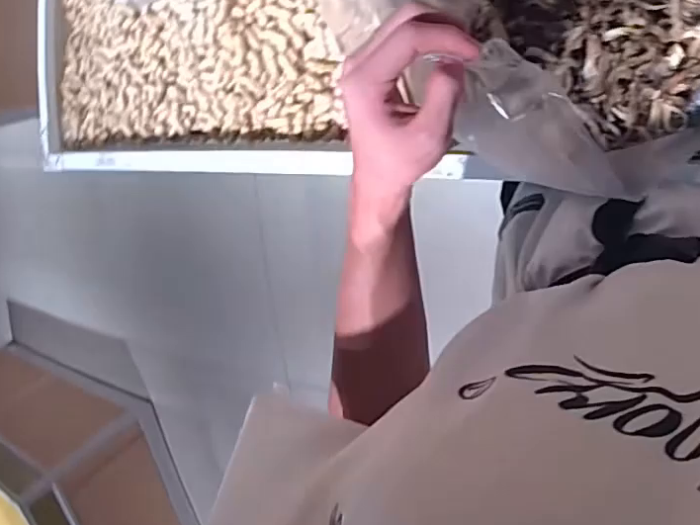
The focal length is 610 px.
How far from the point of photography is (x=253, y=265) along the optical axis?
2326mm

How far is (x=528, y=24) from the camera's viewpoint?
46.2 centimetres

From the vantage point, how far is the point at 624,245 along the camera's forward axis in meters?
0.399

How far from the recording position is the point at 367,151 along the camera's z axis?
36.0 cm

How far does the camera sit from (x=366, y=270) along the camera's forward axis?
0.411 metres

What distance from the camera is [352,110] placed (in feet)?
1.119

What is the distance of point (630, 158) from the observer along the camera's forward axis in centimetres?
46.0
